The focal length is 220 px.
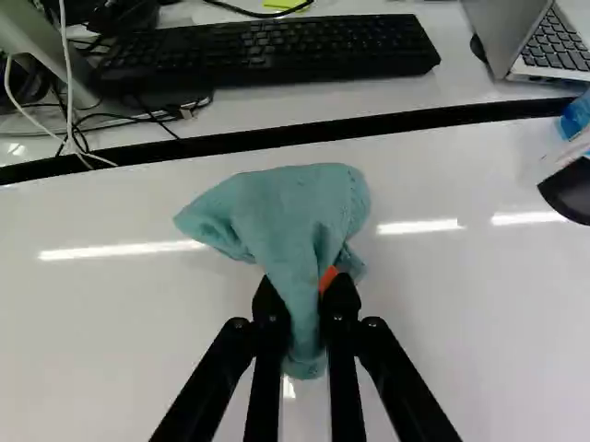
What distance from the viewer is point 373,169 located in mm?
246

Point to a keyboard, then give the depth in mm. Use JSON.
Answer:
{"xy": [268, 48], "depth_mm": 272}

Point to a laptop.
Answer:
(560,44)

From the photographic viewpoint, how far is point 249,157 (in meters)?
0.262

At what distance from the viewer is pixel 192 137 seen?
0.271 m

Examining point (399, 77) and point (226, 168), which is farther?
point (399, 77)

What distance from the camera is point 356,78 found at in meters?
0.289

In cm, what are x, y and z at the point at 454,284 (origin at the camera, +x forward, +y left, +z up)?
(20.0, -13.7, -5.0)

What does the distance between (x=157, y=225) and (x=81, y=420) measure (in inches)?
7.11

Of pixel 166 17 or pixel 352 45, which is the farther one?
pixel 166 17

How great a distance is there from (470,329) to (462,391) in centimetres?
4.9

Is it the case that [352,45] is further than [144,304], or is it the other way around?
[352,45]

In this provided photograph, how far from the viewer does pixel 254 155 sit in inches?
10.35

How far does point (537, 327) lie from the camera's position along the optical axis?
183 millimetres

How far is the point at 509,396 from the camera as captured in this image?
0.168m

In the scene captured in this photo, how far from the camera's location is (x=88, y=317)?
20.7 centimetres

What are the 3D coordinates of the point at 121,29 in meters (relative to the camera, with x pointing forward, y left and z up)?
(0.319, 0.276, 0.304)

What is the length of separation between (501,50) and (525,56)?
0.116 feet

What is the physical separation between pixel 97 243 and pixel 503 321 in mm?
403

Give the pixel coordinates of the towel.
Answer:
(297, 204)
